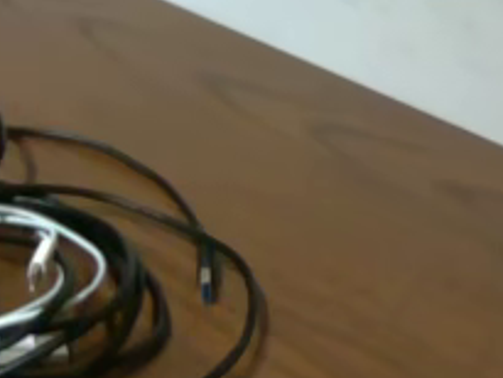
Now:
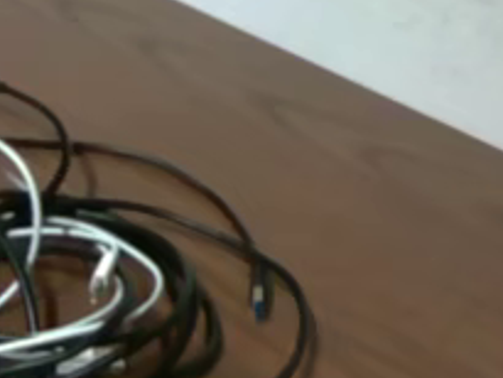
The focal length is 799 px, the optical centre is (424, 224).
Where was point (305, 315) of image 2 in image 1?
[254, 295]
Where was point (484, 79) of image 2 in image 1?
[432, 53]
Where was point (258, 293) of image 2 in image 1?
[206, 274]
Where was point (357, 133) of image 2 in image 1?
[305, 111]
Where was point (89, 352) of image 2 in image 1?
[29, 340]
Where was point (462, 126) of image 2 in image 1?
[412, 101]
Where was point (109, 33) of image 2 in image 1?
[44, 14]
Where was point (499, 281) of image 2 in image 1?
[451, 254]
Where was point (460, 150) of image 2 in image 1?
[410, 126]
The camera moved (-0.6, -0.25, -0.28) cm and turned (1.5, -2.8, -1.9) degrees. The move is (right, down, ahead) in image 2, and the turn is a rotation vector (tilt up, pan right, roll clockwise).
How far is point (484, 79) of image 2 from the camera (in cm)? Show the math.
Match in image 1: (432, 53)
Lens distortion: small
With the camera's turn undone = (432, 53) rotated by (-1.5, 2.8, 1.9) degrees = (476, 75)
Disparity in x = 476 - 484 = -8 px, too small to triangulate
Estimated depth ≈ 62.8 cm
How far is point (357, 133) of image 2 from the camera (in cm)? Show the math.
Match in image 1: (305, 111)
Lens distortion: small
With the camera's turn undone = (305, 111) rotated by (-1.5, 2.8, 1.9) degrees = (348, 130)
Disparity in x = 348 - 357 = -9 px, too small to triangulate
Estimated depth ≈ 58.8 cm
